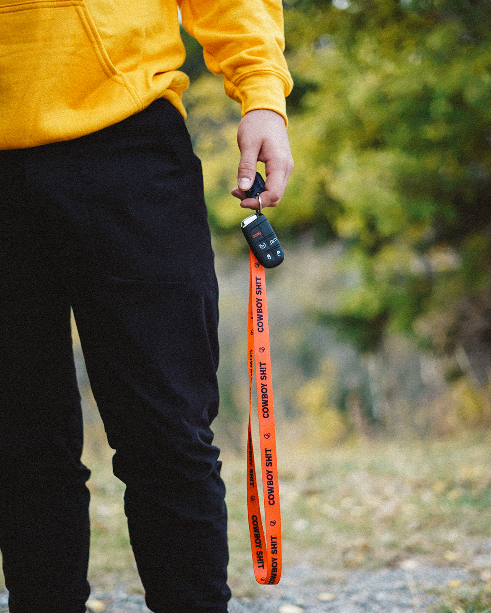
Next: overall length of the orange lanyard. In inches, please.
16.6 inches
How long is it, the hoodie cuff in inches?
3.1 inches
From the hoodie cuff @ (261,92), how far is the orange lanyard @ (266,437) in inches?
17.1 inches
